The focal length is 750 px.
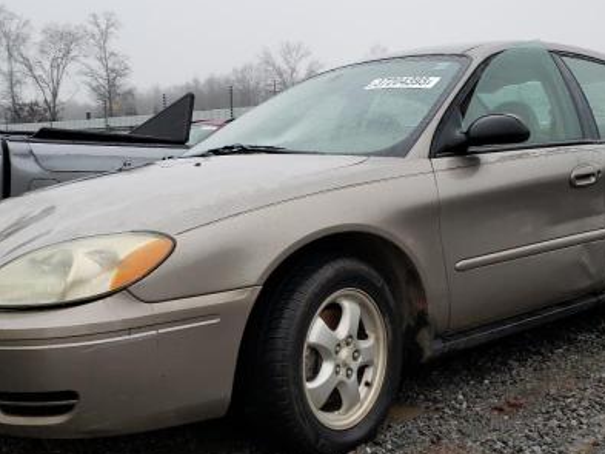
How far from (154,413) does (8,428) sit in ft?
1.34

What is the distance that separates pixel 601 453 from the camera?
8.17 feet

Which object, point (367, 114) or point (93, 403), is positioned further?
point (367, 114)

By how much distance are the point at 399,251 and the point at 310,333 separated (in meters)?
0.49

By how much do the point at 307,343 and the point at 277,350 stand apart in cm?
15

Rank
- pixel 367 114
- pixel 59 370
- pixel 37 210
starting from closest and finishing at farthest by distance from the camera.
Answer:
1. pixel 59 370
2. pixel 37 210
3. pixel 367 114

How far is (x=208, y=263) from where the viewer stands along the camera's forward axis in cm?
219

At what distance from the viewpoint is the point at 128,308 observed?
2.08m

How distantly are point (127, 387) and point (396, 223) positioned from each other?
108 cm

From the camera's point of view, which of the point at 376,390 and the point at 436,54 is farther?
the point at 436,54

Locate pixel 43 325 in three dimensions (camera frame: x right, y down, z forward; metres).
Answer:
(-0.69, 0.27, 2.03)

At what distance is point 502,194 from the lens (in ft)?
9.78

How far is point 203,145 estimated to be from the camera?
3470 mm

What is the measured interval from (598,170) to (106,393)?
243 cm

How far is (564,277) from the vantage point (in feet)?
10.6

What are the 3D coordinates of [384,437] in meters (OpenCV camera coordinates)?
(0.29, 0.75, 2.65)

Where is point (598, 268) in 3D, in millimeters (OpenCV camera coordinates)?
(1347, 190, 3396)

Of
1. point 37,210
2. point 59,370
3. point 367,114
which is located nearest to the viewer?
point 59,370

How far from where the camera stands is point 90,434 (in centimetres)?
210

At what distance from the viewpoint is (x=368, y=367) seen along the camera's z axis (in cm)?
261

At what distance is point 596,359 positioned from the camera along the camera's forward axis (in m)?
3.50

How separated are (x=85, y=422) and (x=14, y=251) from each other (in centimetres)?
56

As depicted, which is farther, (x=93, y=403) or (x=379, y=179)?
(x=379, y=179)
